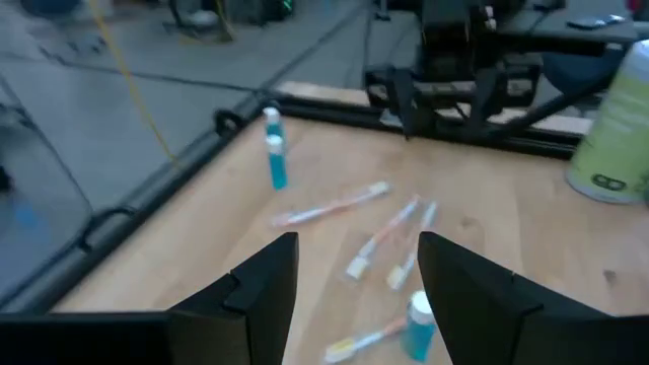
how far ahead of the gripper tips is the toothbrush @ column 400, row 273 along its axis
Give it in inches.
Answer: About 10.4 inches.
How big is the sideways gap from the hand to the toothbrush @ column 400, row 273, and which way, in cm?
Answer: 8.3 centimeters to the right.
